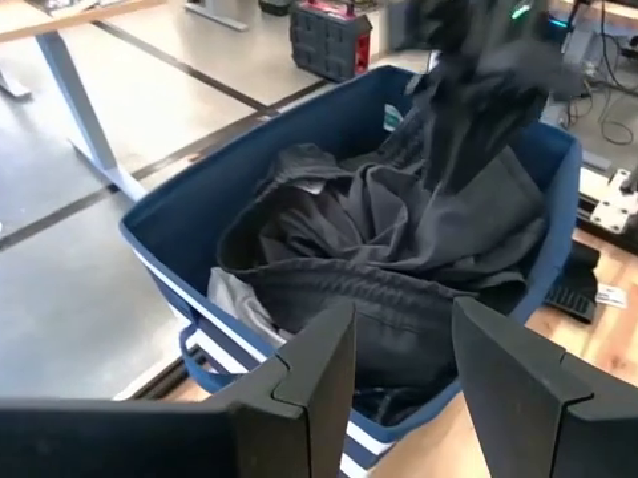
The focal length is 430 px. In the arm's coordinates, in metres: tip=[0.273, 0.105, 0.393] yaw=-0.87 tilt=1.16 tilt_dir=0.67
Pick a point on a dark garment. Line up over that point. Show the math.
Dark garment: at (480, 206)
Going straight down, the gripper lands: below the image
Offset right in the image ≈ 0.096 m
Offset up in the image ≈ 0.213 m
Image right, in the arm's axes = (cos(yaw), sin(yaw)) = (cos(-0.87), sin(-0.87)) = (0.645, -0.764)
Image up, in the arm's axes = (-sin(yaw), cos(yaw)) = (0.764, 0.645)
Move = offset right · image right + offset up · image up = 0.096 · (0.645, -0.764) + 0.213 · (0.764, 0.645) = (0.225, 0.064) m
New position = tip + move = (0.273, 0.105) + (0.225, 0.064) = (0.498, 0.169) m
Distance to move = √(0.225² + 0.064²) = 0.234 m
Lined up already (within 0.02 m)? 0.234 ≥ 0.02, so no
